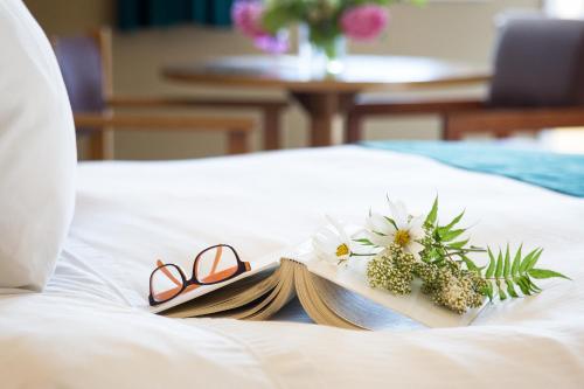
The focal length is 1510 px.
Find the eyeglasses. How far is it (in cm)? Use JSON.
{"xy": [202, 273], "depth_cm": 205.1}
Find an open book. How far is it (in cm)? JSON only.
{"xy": [313, 294], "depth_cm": 186.0}
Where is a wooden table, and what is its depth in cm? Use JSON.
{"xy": [321, 85], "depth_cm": 433.6}
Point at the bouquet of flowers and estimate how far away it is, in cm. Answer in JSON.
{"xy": [432, 259], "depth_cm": 183.9}
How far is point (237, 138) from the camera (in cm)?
389.5
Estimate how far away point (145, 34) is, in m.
6.310
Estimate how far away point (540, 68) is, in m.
4.951
